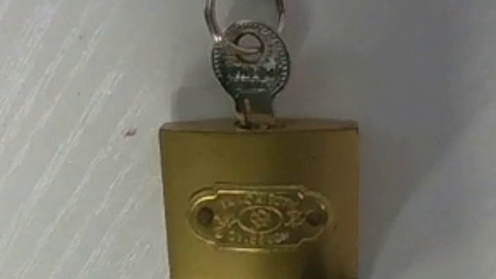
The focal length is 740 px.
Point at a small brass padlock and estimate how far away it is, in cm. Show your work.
Pixel: (257, 170)
Edge pixels: (164, 184), (357, 171)
Size in the image = √((357 - 164)² + (184 - 171)²) = 193 px
True size ≈ 3.4 cm
Depth = focal length · true size / size in the image = 740 · 3.4 / 193 = 13.0 cm
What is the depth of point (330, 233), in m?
0.133
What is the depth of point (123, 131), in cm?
14.3
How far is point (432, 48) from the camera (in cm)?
13.8
